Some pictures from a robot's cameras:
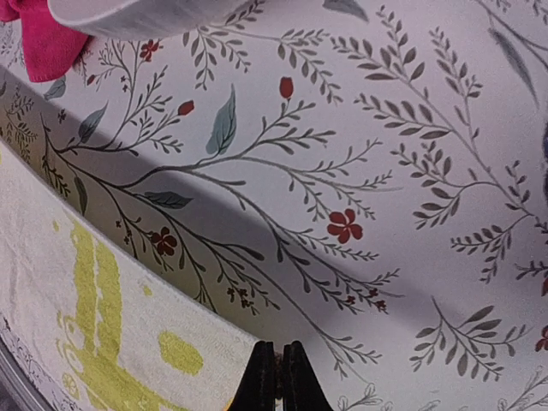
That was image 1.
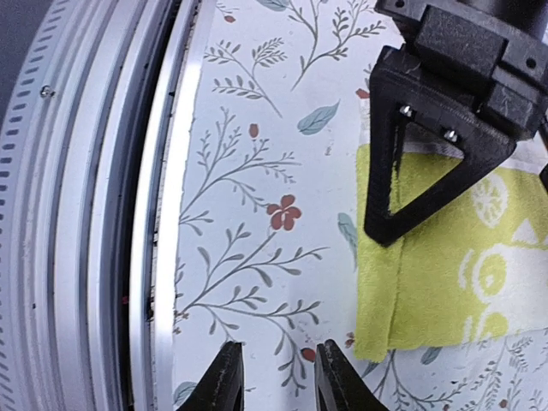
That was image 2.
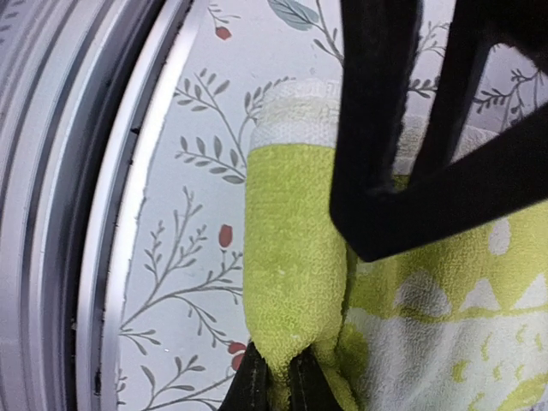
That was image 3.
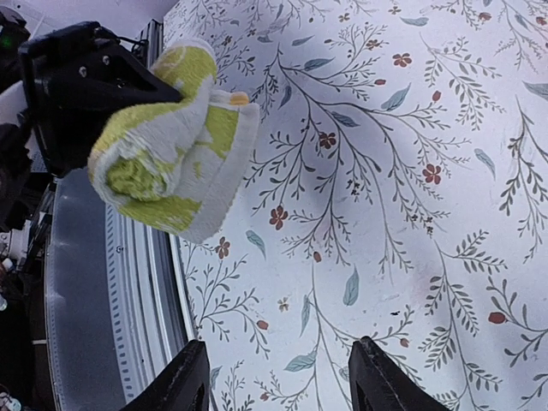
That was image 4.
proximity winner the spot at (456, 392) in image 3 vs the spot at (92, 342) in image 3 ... spot at (456, 392) in image 3
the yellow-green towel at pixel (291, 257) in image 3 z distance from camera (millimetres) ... 75
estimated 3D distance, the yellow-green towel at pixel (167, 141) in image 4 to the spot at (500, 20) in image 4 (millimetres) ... 272
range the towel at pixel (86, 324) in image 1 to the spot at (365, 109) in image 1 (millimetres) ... 197
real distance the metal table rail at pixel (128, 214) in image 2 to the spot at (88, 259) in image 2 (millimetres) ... 40
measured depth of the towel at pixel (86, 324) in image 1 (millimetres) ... 147
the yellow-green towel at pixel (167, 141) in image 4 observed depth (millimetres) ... 124
